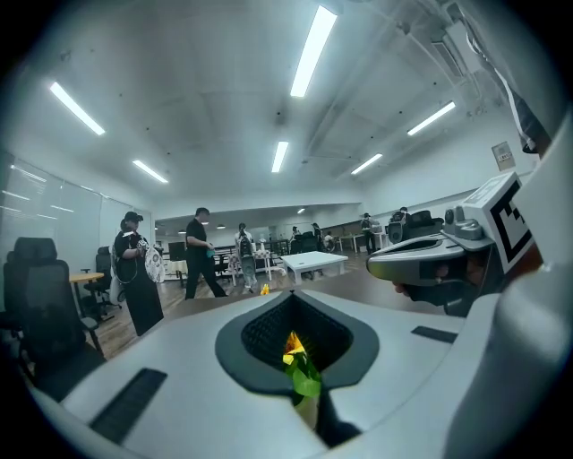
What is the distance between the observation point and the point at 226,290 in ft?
9.37

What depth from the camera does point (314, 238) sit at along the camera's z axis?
3767mm

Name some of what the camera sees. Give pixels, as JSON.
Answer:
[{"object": "flowers", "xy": [294, 346]}]

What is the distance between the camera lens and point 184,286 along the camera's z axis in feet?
10.21
